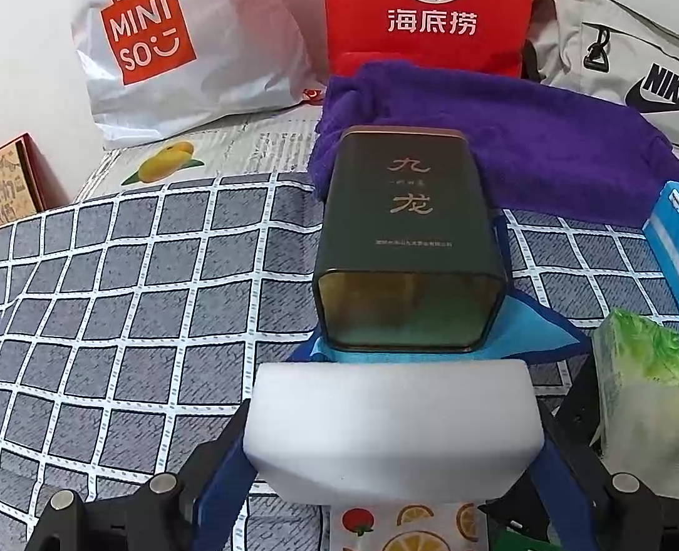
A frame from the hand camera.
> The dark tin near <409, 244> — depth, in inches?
6.0
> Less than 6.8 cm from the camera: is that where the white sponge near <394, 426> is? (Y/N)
N
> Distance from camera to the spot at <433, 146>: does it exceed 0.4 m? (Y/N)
N
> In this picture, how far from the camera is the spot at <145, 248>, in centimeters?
24.6
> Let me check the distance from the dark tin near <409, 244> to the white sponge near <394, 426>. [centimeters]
8.3
